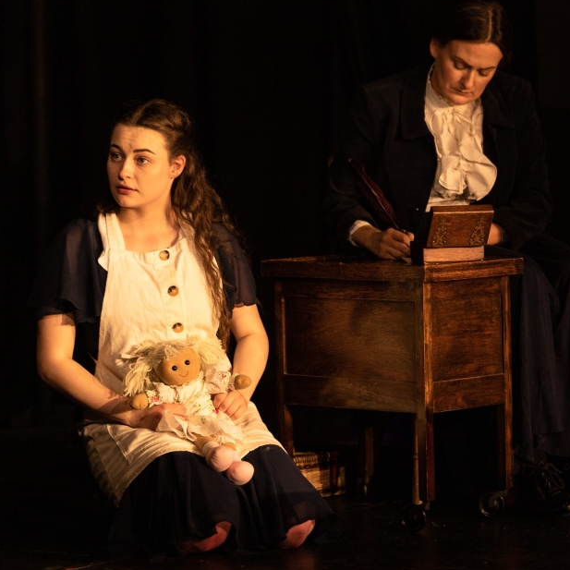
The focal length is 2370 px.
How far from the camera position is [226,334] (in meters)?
6.99

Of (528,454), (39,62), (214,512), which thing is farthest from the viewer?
(39,62)

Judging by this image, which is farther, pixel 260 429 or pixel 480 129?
pixel 480 129

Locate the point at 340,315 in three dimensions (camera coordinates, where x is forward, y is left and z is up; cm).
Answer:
(704, -16, -9)

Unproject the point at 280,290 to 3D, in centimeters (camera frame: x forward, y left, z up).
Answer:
(728, 1, -2)

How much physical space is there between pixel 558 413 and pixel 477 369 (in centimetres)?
42

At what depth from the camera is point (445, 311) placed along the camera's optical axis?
675 cm

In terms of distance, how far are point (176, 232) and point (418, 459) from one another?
38.1 inches

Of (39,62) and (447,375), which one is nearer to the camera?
(447,375)

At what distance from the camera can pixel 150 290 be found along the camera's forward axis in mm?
6630

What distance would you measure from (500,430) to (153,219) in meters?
1.22

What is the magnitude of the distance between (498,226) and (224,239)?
3.38ft

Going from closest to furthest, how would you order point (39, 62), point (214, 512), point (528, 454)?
1. point (214, 512)
2. point (528, 454)
3. point (39, 62)

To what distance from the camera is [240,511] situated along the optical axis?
6.16 m

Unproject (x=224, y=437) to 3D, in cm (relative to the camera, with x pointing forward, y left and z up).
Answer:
(620, 16, -40)

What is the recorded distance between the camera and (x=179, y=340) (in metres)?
6.48

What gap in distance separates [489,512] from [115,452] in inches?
48.8

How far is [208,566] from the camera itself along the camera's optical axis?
5899 millimetres

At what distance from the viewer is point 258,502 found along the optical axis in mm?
6168

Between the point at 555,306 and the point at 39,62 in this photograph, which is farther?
the point at 39,62

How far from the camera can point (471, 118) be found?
7.85 meters

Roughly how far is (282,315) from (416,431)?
30.9 inches

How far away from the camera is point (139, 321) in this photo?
6583mm
